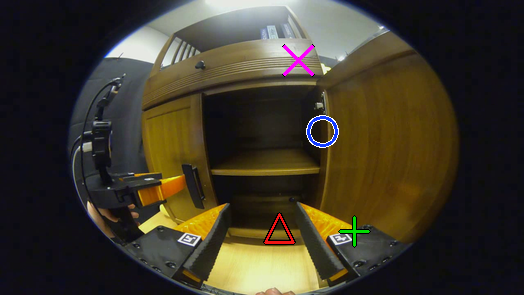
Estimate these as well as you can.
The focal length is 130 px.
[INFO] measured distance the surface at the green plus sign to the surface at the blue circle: 242 mm
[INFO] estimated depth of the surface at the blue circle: 264 mm
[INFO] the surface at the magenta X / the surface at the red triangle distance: 583 mm
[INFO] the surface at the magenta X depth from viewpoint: 218 mm
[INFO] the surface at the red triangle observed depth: 402 mm
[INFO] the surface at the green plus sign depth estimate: 60 mm
